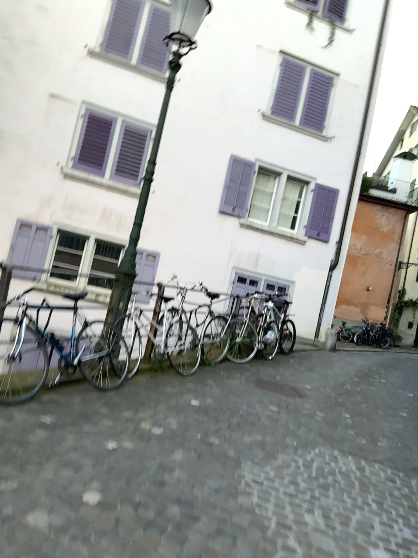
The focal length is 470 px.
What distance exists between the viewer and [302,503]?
9.03 feet

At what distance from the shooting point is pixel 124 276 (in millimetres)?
4855

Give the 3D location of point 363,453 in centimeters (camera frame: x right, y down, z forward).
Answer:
(131, 152, 393)

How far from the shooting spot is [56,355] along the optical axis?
3.91m

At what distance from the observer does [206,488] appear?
8.75 ft

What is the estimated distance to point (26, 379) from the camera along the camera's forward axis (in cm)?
370

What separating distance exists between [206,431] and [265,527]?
1.25 meters

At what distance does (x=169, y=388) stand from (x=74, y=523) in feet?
8.34

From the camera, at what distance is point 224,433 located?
3.65 metres

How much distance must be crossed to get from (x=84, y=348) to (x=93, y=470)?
1.62 metres

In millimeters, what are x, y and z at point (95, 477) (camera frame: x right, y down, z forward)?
(-609, 1105, 2520)

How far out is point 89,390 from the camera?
4000mm

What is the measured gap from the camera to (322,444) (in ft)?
12.8

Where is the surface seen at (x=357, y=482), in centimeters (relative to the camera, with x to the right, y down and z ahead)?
(104, 146, 327)

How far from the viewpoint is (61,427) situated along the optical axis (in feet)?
10.1
